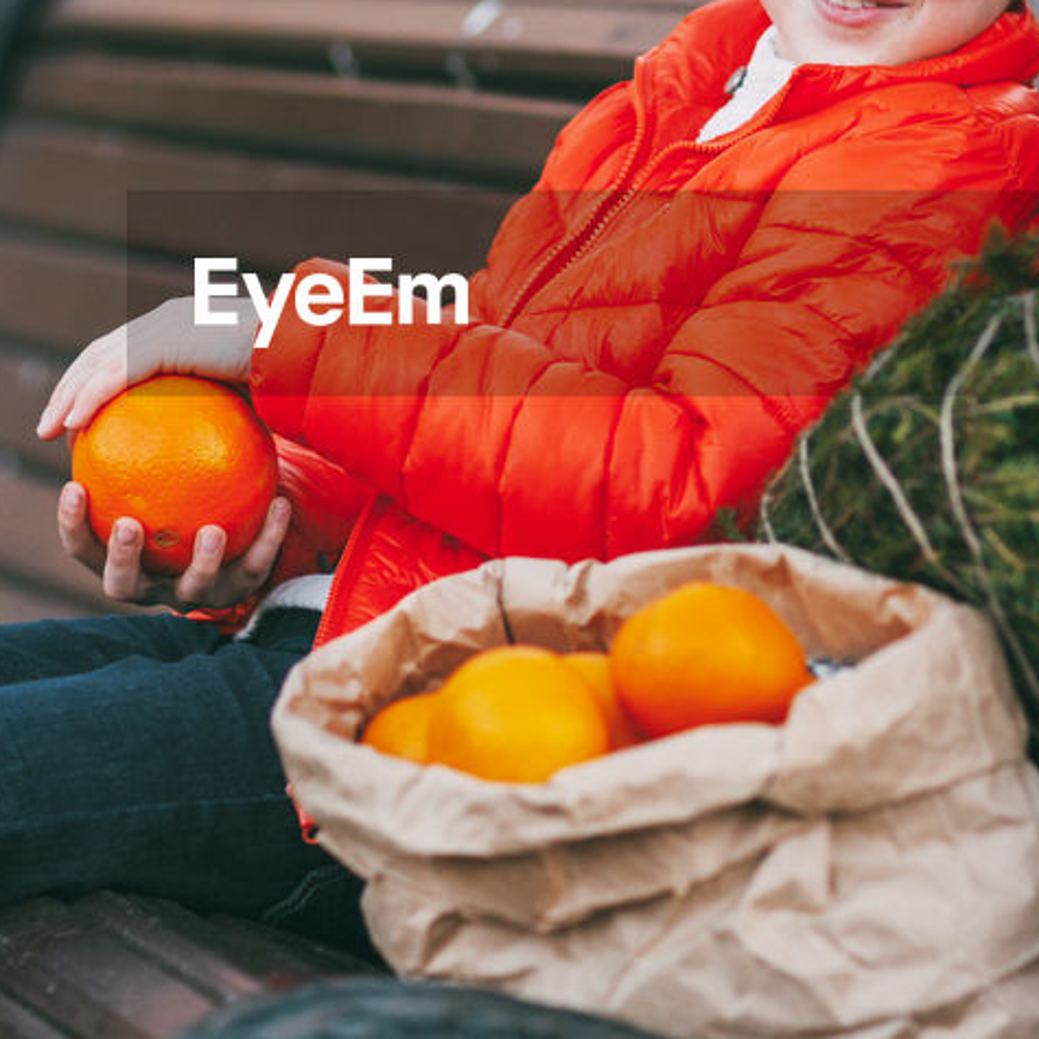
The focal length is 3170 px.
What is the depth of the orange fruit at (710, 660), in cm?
205.9
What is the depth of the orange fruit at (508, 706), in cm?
206.1
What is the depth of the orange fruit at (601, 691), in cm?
211.9
